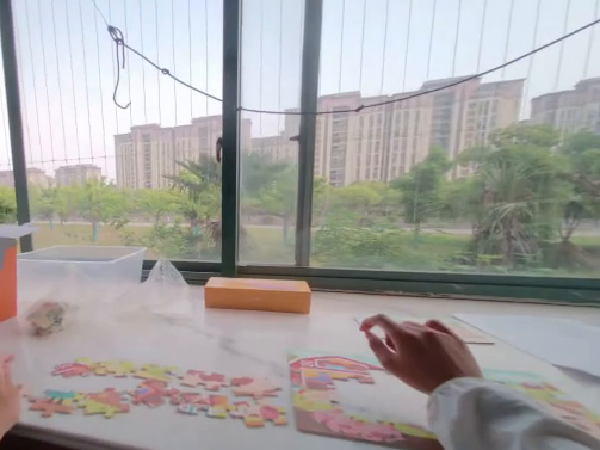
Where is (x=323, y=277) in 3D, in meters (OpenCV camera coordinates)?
(0.056, 0.190, 1.122)

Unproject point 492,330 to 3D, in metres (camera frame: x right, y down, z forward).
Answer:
(0.329, 0.261, 0.880)

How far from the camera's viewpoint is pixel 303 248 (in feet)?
3.768

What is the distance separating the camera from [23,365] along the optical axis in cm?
44.1

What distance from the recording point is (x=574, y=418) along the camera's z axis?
21.86 inches

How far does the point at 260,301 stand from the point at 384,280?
0.367m

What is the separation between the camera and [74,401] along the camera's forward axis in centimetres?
38.4

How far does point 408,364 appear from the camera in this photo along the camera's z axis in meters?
0.500

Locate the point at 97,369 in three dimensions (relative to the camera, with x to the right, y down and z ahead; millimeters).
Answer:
(-274, 278, 471)

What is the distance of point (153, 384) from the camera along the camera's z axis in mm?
457

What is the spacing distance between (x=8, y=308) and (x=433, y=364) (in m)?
0.733

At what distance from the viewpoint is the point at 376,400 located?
0.517 metres

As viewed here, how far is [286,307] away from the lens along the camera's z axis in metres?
0.890

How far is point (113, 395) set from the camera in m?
0.411
